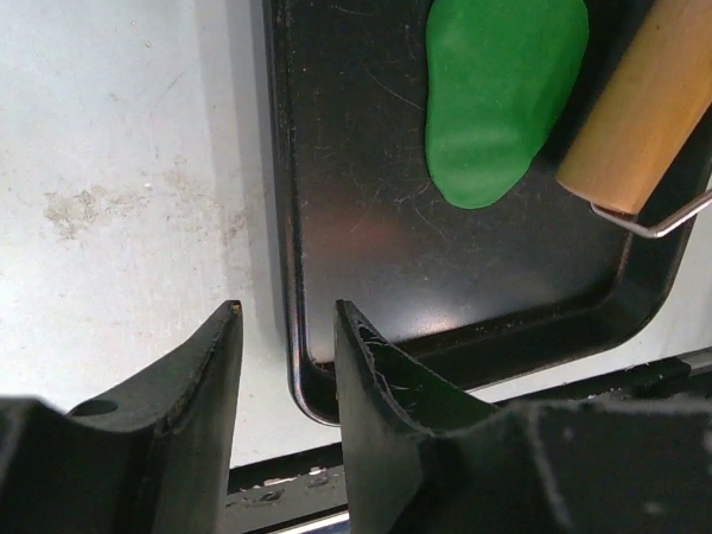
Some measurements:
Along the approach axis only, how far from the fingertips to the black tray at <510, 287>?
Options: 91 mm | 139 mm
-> 91 mm
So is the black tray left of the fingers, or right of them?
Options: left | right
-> right
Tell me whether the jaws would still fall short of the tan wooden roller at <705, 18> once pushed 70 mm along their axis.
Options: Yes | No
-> Yes
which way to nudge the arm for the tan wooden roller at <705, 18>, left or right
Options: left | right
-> right
